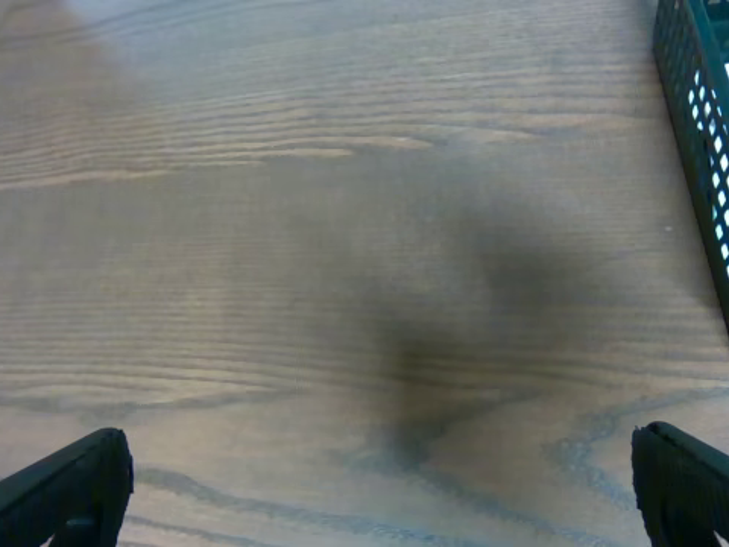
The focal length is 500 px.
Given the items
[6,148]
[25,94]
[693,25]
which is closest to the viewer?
[693,25]

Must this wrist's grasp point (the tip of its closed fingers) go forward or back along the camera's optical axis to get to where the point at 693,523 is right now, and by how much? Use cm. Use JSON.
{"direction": "back", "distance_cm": 1.8}

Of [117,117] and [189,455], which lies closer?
[189,455]

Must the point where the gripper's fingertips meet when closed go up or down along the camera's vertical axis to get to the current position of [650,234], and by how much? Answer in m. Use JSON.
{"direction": "up", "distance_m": 0.058}

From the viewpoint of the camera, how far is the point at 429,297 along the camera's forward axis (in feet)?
1.034

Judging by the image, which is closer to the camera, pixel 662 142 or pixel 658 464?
pixel 658 464

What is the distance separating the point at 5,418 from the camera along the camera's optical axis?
1.177ft

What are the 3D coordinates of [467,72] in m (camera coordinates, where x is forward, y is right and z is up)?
(0.389, 0.082, 0.161)

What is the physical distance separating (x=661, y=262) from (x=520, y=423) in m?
0.130

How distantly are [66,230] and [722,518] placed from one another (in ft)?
1.556

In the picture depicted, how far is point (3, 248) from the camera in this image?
43.6 centimetres

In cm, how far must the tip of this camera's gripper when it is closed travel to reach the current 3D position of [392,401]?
20.2

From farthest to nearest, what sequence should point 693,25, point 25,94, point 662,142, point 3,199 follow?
point 25,94, point 3,199, point 662,142, point 693,25

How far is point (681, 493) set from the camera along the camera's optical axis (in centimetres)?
7.7

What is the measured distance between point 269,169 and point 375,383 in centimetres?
19.7

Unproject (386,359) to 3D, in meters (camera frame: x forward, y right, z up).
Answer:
(0.304, 0.014, -0.053)

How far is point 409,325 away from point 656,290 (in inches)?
5.85

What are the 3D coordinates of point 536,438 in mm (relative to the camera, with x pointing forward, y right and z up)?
(262, 94, -90)

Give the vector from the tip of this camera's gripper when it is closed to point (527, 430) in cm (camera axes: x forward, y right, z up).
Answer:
(17.0, 8.5, -5.3)

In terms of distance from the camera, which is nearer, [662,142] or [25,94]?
[662,142]

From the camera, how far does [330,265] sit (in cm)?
34.5

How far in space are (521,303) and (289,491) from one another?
0.578ft

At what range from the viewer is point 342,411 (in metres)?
0.298

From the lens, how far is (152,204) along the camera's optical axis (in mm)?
414

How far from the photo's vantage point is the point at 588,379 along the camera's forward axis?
26.8cm

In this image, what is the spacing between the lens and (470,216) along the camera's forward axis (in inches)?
13.09
